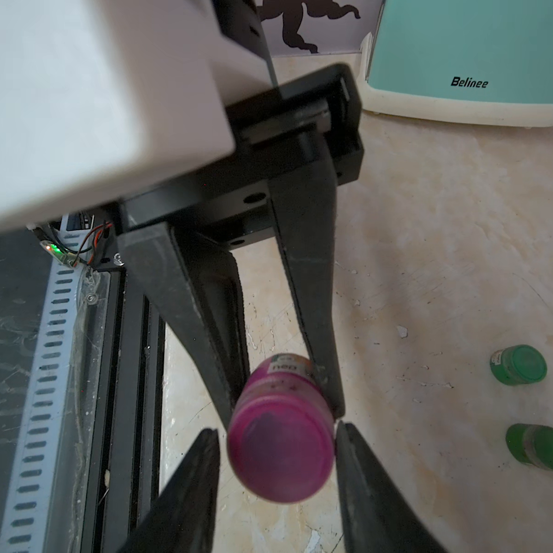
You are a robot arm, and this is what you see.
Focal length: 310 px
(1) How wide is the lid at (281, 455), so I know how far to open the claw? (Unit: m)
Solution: Approx. 0.032 m.
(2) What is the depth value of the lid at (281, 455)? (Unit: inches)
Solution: Approx. 3.7 in.
